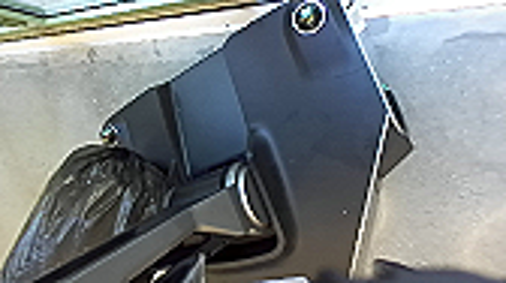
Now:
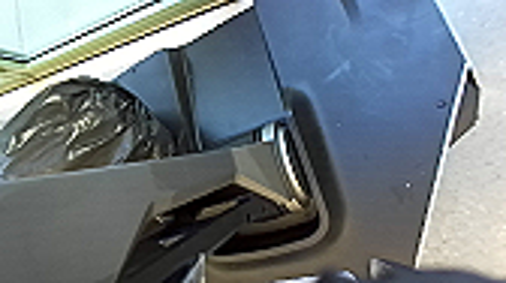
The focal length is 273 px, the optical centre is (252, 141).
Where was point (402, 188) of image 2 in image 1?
[340, 214]
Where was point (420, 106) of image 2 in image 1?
[353, 148]
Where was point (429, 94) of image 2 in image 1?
[359, 139]
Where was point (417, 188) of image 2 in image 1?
[351, 215]
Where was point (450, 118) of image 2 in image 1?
[375, 160]
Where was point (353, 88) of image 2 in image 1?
[303, 131]
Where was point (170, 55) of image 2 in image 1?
[158, 93]
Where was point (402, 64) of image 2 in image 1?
[340, 111]
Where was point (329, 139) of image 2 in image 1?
[285, 174]
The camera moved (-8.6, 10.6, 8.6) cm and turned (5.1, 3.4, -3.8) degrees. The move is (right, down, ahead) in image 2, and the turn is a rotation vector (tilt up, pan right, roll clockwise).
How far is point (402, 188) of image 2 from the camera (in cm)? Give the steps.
Match in image 1: (340, 214)
Lens distortion: small
Corrected for the turn = (340, 214) rotated by (-5.1, -3.4, 3.8) degrees = (319, 245)
Parallax in x = 319 − 402 = -83 px
Pixels from centre = 319 − 252 = 67 px
Depth = (focal length × move right − pixels from centre × move ahead) ÷ parallax = (273 × (-8.6) − 67 × 8.6) ÷ (-83) = (-2347.8 − 576.2) ÷ (-83) = -2924 ÷ (-83) = 35.2 cm
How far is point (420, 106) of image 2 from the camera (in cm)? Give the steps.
Match in image 1: (353, 148)
Lens distortion: small
Corrected for the turn = (353, 148) rotated by (-5.1, -3.4, 3.8) degrees = (334, 178)
Parallax in x = 334 − 420 = -86 px
Pixels from centre = 334 − 252 = 82 px
Depth = (focal length × move right − pixels from centre × move ahead) ÷ parallax = (273 × (-8.6) − 82 × 8.6) ÷ (-86) = (-2347.8 − 705.2) ÷ (-86) = -3053 ÷ (-86) = 35.5 cm
